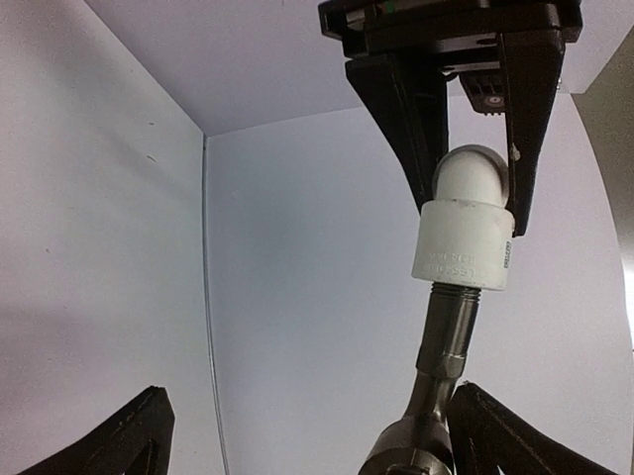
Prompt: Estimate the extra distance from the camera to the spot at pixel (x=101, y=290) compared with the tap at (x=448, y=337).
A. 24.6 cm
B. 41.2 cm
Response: A. 24.6 cm

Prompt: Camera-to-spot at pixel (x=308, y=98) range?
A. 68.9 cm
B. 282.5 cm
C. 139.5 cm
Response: A. 68.9 cm

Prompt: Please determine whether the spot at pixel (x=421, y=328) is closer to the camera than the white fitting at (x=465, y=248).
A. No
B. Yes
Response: A. No

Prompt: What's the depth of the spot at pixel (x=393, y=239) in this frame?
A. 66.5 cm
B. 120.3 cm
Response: A. 66.5 cm

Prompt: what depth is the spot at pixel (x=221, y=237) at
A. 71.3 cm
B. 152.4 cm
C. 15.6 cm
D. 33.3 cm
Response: A. 71.3 cm

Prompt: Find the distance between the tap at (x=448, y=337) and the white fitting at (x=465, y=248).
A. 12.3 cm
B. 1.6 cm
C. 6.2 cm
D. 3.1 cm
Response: D. 3.1 cm

